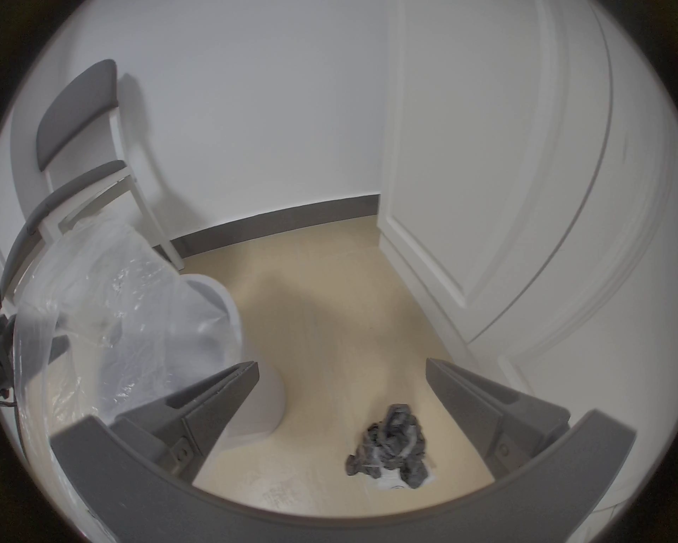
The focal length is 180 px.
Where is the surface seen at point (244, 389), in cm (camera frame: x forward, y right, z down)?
(7.4, -4.6, 5.8)

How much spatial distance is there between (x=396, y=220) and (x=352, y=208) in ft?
1.008

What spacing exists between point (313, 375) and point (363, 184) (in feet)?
2.073

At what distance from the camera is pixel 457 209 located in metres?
0.239

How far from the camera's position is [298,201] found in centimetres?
61.8

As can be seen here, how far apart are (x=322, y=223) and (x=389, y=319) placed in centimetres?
45.9

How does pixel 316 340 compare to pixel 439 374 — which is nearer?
pixel 439 374

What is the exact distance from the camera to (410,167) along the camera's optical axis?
0.314 m

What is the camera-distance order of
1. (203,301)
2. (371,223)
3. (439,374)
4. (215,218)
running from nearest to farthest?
(439,374) < (203,301) < (215,218) < (371,223)

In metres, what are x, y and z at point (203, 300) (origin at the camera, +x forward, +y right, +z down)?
(0.203, -0.176, 0.037)

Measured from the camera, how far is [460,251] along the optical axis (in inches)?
10.05

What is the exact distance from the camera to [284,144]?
472 mm

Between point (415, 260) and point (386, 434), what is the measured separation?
328mm

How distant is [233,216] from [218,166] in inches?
7.02

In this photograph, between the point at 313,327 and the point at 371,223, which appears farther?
the point at 371,223

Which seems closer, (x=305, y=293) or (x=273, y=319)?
(x=273, y=319)

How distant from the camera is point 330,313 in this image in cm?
43.6

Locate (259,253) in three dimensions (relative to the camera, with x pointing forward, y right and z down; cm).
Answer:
(60.2, -27.6, -6.5)

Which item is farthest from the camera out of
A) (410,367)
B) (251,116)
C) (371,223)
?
(371,223)

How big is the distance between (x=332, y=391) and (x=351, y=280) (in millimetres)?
288

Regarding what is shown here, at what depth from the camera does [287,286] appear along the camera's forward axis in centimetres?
49.9

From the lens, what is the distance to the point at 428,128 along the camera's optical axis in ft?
0.760

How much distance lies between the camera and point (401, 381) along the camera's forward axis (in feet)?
1.047
